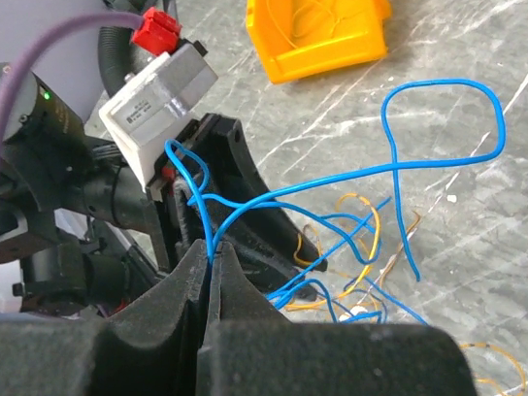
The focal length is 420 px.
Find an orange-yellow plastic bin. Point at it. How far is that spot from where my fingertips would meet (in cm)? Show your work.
Where the fingertips would meet: at (213, 248), depth ≈ 14.9 cm
Orange-yellow plastic bin: at (317, 3), depth ≈ 45.9 cm
Ahead = object depth - fingertip depth = 45.9 - 14.9 = 31.0 cm
Right of the fingertips ≈ 10.2 cm
Down from the fingertips ≈ -22.9 cm
Distance = sqrt(ahead^2 + right^2 + down^2) = sqrt(31.0^2 + 10.2^2 + (-22.9)^2) = 39.9 cm
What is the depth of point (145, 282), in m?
0.532
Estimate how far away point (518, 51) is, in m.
0.342
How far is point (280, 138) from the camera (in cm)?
46.0
